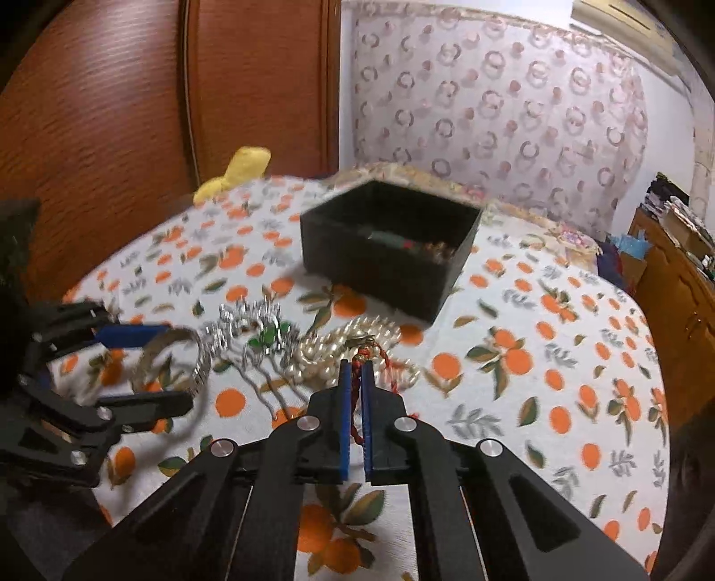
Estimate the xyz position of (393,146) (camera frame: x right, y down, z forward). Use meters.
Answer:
(0.301, -1.250, 1.955)

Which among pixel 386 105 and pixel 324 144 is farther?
pixel 386 105

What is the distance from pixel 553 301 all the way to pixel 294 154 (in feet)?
3.902

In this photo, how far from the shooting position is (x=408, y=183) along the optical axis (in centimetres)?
124.1

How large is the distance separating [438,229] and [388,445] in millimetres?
255

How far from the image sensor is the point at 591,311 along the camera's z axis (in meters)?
0.222

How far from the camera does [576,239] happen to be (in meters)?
0.974

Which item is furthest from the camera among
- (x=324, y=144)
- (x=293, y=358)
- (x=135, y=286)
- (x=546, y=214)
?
(x=546, y=214)

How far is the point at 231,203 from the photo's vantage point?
1.268 feet

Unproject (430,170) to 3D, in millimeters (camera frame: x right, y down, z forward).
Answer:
(581, -1033, 1934)

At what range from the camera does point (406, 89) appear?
159.9 cm

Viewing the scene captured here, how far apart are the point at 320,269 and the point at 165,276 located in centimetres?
17.8

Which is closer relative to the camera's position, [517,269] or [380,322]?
[380,322]

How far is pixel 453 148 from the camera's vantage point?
1.733m

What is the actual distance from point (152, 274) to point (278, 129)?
976 mm

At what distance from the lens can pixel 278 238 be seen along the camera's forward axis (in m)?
0.301

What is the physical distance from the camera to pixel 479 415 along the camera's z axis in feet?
0.496

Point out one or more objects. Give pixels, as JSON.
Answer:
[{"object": "gold charm", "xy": [363, 352]}]
